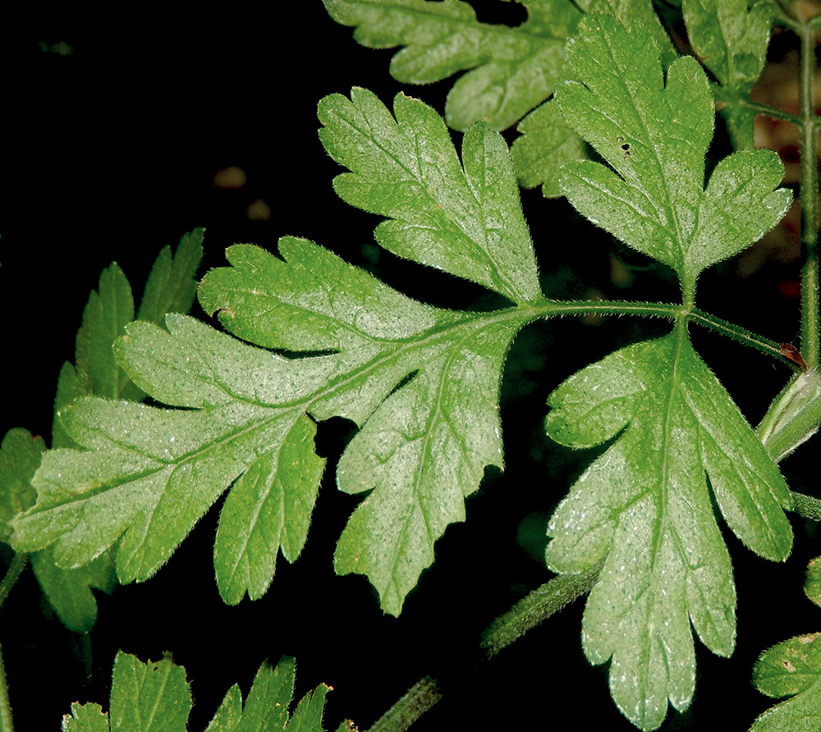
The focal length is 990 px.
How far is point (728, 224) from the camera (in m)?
0.112
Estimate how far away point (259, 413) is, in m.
0.106
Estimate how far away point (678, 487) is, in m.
0.105
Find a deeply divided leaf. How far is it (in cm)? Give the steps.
Position in the image: (282, 395)
Opposite edges: (64, 564), (515, 199)
Apparent span = √((515 − 64)² + (564 − 199)²) = 580 px
Real span ≈ 6.2 cm
Distance from the camera = focal length × real span ÷ apparent span = 990 × 6.2 ÷ 580 = 10.6 cm
